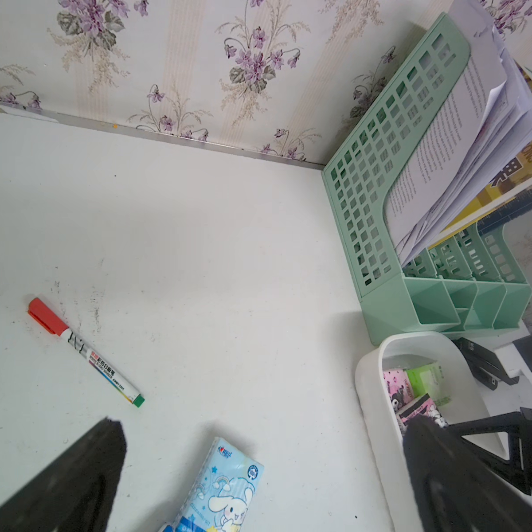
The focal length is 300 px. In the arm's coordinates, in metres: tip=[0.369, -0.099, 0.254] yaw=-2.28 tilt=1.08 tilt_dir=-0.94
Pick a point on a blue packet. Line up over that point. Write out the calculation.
Blue packet: pixel (214, 510)
Where the gripper would land: (163, 452)
Offset right in the picture: about 0.047 m
Offset up in the picture: about -0.040 m
Picture right, in the arm's axes = (cos(yaw), sin(yaw)) = (cos(-2.28), sin(-2.28)) = (-0.651, -0.759)
Picture up, in the arm's axes = (-sin(yaw), cos(yaw)) = (0.759, -0.651)
Move = offset right * picture right + offset up * picture up = 0.047 * (-0.651, -0.759) + (-0.040) * (0.759, -0.651) = (-0.061, -0.010) m
New position = tip + move = (0.369, -0.099) + (-0.061, -0.010) = (0.308, -0.109) m
Distance to move = sqrt((-0.061)^2 + (-0.010)^2) = 0.062 m
Lined up already (within 0.02 m)? 0.062 >= 0.02, so no
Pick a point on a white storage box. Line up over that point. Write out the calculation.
White storage box: pixel (412, 350)
Where the gripper would land: (163, 452)
Offset right in the picture: about 0.329 m
Offset up in the picture: about 0.124 m
Picture right, in the arm's axes = (cos(yaw), sin(yaw)) = (cos(-2.28), sin(-2.28)) = (-0.651, -0.759)
Picture up, in the arm's axes = (-sin(yaw), cos(yaw)) = (0.759, -0.651)
Move = offset right * picture right + offset up * picture up = 0.329 * (-0.651, -0.759) + 0.124 * (0.759, -0.651) = (-0.120, -0.330) m
New position = tip + move = (0.369, -0.099) + (-0.120, -0.330) = (0.249, -0.429) m
Distance to move = sqrt((-0.120)^2 + (-0.330)^2) = 0.351 m
Lined up already (within 0.02 m)? 0.351 >= 0.02, so no
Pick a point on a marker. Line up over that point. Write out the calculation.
Marker: pixel (51, 322)
Where the gripper would land: (163, 452)
Offset right in the picture: about -0.124 m
Offset up in the picture: about 0.100 m
Picture right, in the arm's axes = (cos(yaw), sin(yaw)) = (cos(-2.28), sin(-2.28)) = (-0.651, -0.759)
Picture up, in the arm's axes = (-sin(yaw), cos(yaw)) = (0.759, -0.651)
Move = offset right * picture right + offset up * picture up = -0.124 * (-0.651, -0.759) + 0.100 * (0.759, -0.651) = (0.157, 0.029) m
New position = tip + move = (0.369, -0.099) + (0.157, 0.029) = (0.526, -0.070) m
Distance to move = sqrt(0.157^2 + 0.029^2) = 0.160 m
Lined up already (within 0.02 m)? 0.160 >= 0.02, so no
